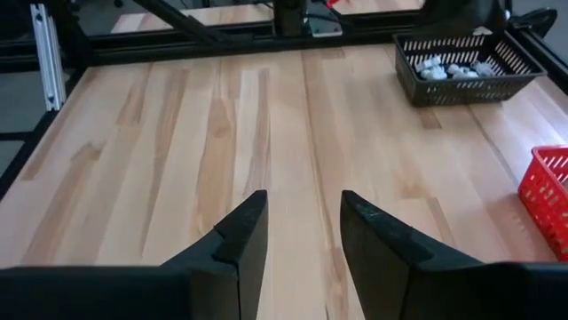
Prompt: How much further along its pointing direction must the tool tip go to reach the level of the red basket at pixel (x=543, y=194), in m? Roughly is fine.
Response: 0.14

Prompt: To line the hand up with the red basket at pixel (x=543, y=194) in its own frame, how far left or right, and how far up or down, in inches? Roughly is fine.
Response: right 9, down 3

